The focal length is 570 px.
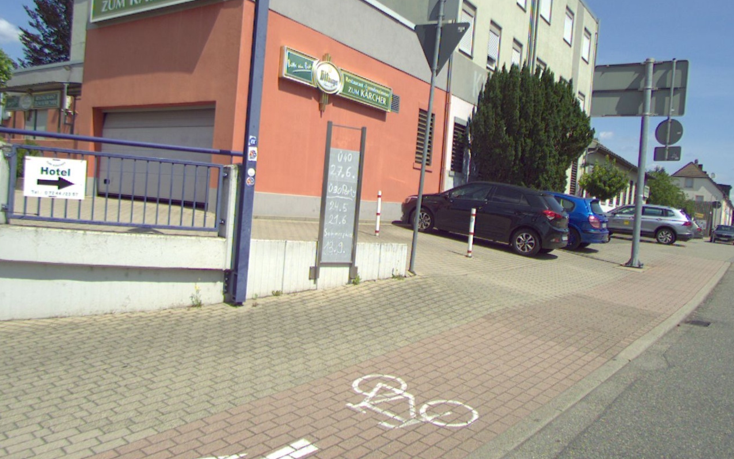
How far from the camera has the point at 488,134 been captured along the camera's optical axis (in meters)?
18.1

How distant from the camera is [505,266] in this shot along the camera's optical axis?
10803mm

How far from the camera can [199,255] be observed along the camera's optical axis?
6227 millimetres

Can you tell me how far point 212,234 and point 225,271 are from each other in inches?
17.3

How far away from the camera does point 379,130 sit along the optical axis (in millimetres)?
14778

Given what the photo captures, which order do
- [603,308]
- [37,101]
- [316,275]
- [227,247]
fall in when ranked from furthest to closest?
1. [37,101]
2. [603,308]
3. [316,275]
4. [227,247]

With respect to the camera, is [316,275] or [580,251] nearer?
[316,275]

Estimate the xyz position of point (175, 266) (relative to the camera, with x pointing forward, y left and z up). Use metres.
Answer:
(6.10, 2.10, -0.39)

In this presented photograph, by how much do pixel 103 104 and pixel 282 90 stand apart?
15.3 feet

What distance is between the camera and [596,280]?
430 inches

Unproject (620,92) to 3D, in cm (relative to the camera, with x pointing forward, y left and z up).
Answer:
(1452, -614, 324)

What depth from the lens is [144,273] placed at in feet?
19.8

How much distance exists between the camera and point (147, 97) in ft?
39.2

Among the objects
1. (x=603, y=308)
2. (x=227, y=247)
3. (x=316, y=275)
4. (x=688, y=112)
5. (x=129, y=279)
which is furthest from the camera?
(x=688, y=112)

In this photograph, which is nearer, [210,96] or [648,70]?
[210,96]

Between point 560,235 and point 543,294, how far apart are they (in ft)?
15.1

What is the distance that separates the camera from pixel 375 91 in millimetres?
14130

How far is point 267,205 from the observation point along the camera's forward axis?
11405mm

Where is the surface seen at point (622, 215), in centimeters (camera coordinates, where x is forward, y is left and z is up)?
(2745, -1158, 66)

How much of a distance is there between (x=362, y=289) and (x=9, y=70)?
27.7 meters

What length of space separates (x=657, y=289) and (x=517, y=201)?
136 inches

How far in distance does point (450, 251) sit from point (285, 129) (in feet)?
13.4

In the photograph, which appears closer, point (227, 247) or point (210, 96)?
point (227, 247)
